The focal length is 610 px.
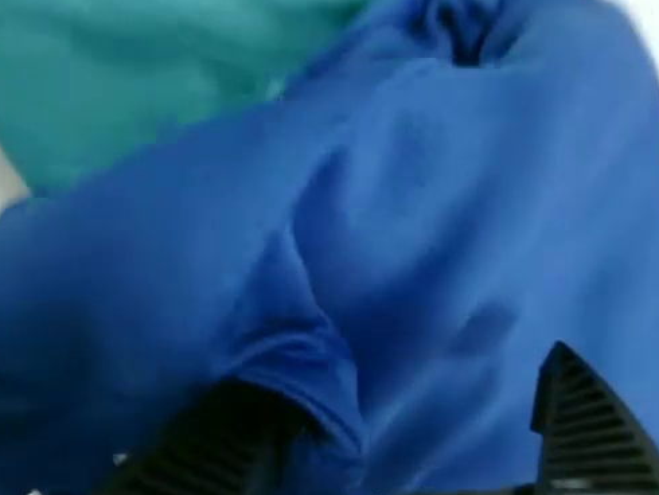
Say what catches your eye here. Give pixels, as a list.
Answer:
- teal cotton shirt (121, 43)
- rumpled royal-blue cotton shirt (484, 206)

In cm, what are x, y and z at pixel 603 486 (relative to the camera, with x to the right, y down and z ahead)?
(3.9, 3.4, 8.4)

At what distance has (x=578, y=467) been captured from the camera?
0.087 meters

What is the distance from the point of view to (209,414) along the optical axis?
0.344 feet

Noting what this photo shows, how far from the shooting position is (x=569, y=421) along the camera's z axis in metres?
0.098

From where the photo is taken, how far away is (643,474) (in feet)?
0.279

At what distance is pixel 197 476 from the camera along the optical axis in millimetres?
91

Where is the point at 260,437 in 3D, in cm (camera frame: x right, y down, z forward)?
(-1.2, 3.2, 10.1)

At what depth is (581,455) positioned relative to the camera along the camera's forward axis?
90mm

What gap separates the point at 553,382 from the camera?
10.8 cm

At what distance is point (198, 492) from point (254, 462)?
0.011 meters

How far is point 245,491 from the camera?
8.9 cm
